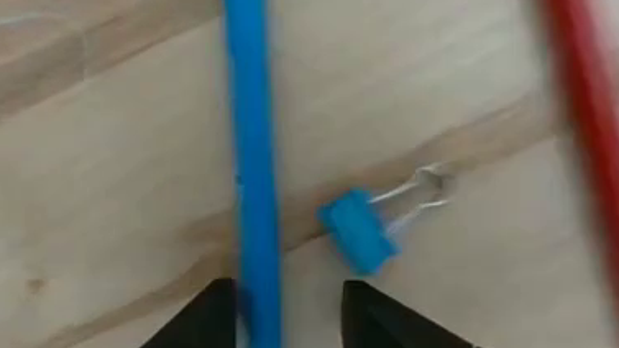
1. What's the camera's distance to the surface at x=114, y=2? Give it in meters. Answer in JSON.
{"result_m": 0.094}
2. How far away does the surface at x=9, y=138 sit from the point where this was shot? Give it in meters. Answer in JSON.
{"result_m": 0.095}
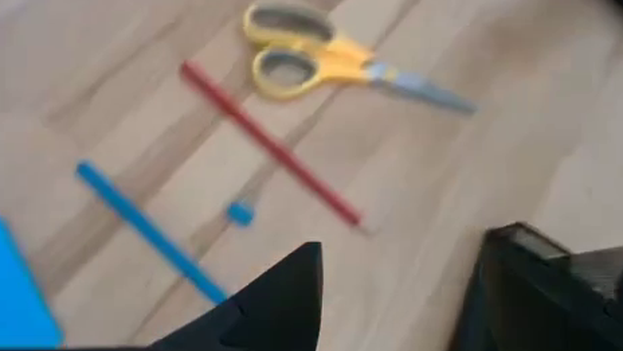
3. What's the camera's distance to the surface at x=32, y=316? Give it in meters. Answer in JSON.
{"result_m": 0.240}
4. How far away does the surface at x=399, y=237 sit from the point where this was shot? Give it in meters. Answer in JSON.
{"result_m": 0.310}
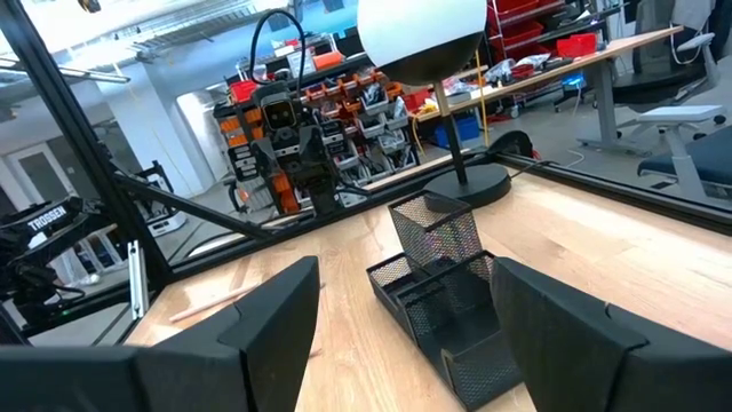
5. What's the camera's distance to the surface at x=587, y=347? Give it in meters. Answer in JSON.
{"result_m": 0.066}
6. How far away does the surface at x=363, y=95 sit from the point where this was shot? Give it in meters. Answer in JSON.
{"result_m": 2.214}
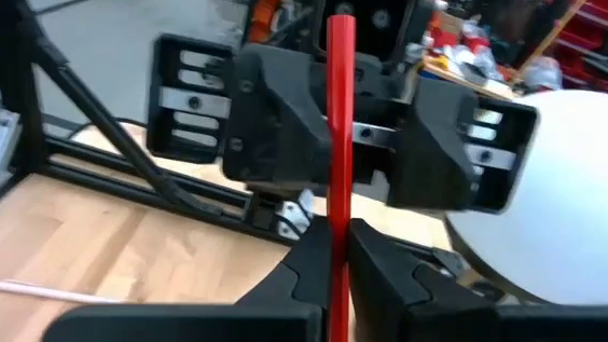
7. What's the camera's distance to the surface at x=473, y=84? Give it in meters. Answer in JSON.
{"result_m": 1.918}
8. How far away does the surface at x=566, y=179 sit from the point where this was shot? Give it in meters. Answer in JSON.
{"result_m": 0.277}
